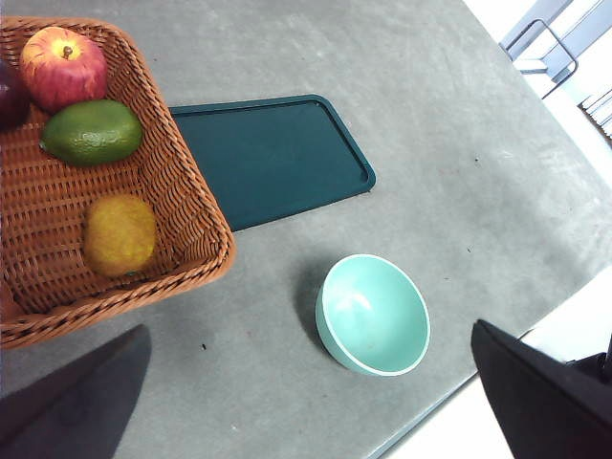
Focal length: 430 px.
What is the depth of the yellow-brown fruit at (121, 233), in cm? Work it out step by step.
Actual size ≈ 6.8 cm
Opposite edges: (121, 194), (121, 275)
Apparent size = 275 − 194 = 81 px
Distance from the camera = focal length × actual size / apparent size = 430 × 6.8 / 81 = 36.1 cm
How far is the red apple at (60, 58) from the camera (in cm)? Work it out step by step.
Actual size ≈ 6.8 cm
Opposite edges: (51, 27), (73, 103)
Apparent size = √((73 − 51)² + (103 − 27)²) = 79 px
Distance from the camera = focal length × actual size / apparent size = 430 × 6.8 / 79 = 37.0 cm
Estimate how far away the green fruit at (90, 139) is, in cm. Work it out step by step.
Actual size ≈ 5.6 cm
Opposite edges: (90, 100), (90, 165)
Apparent size = 165 − 100 = 65 px
Distance from the camera = focal length × actual size / apparent size = 430 × 5.6 / 65 = 37.0 cm
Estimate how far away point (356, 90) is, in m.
0.677
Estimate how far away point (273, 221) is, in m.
0.482
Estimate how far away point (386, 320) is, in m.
0.460
